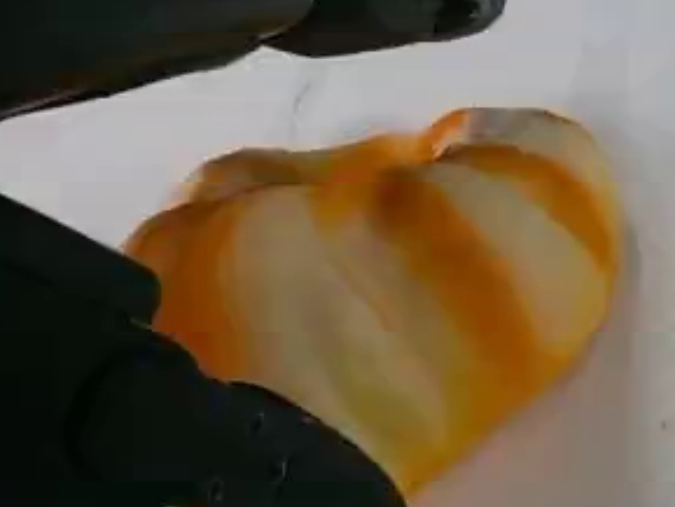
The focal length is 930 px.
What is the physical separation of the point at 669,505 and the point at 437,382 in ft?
0.138

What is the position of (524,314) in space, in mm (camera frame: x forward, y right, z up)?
(158, 32, -10)

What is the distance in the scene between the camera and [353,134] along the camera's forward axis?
26.1cm

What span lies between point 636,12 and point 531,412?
0.408 ft

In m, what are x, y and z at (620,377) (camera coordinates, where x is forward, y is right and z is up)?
(0.169, 0.052, -0.023)

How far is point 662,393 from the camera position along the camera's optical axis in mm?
163

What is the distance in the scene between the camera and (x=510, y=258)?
0.157 meters

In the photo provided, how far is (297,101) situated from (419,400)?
0.505ft

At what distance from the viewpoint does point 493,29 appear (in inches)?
10.51

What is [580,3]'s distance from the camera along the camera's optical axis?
0.257 metres

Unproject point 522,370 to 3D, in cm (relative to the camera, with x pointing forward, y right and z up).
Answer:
(16.0, 3.2, -2.0)

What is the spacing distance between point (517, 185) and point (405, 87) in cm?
11.0

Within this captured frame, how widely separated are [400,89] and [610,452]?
13.8 cm

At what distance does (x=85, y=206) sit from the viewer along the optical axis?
0.980 feet

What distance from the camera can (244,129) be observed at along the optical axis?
28.9 centimetres

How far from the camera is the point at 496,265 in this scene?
15.6cm

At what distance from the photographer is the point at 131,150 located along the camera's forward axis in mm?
312

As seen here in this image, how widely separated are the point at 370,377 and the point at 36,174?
0.221 meters
